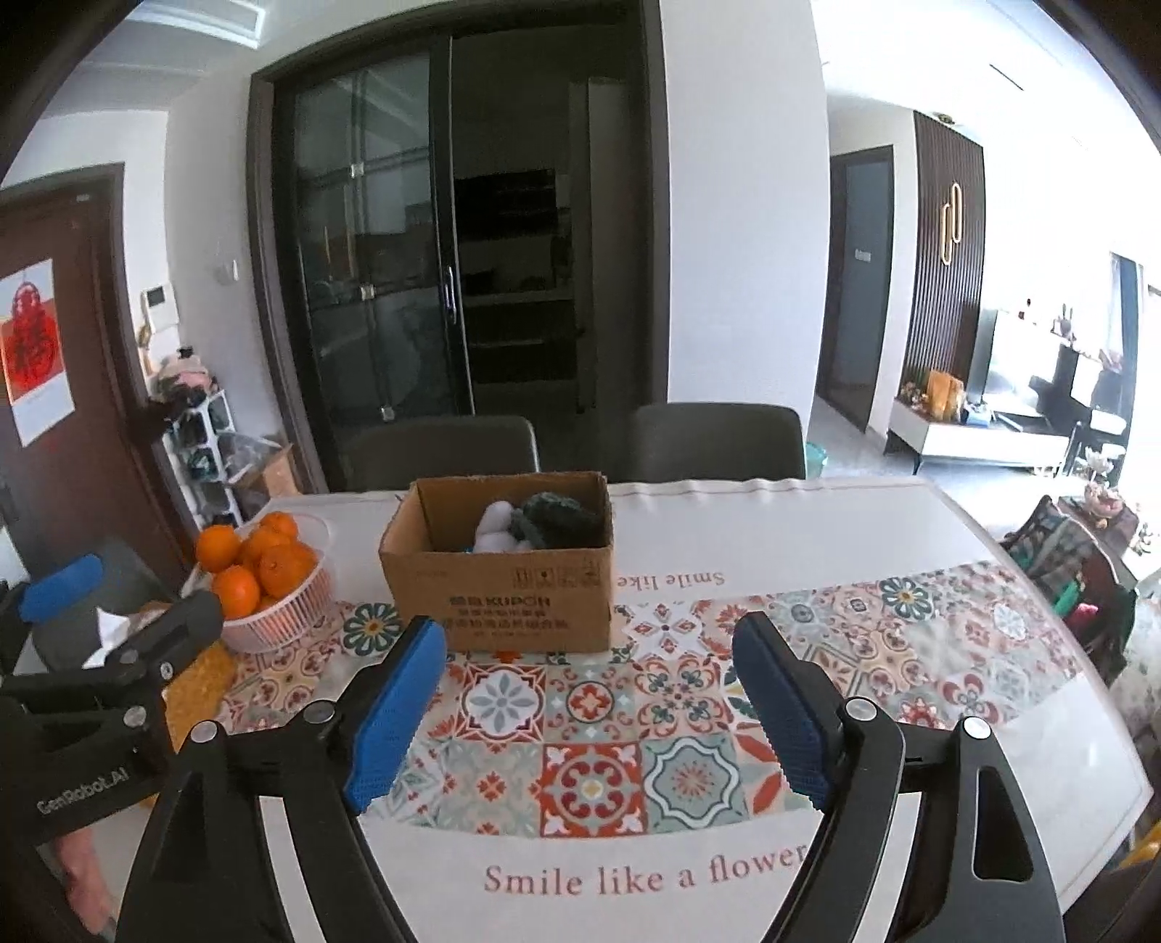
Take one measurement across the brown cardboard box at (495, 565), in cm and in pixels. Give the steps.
Physical span ≈ 20.3 cm
Opposite edges: (495, 476), (495, 650)
Apparent span = 650 − 476 = 174 px
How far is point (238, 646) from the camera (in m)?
0.429
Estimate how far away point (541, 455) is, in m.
2.482
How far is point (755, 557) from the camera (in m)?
0.612
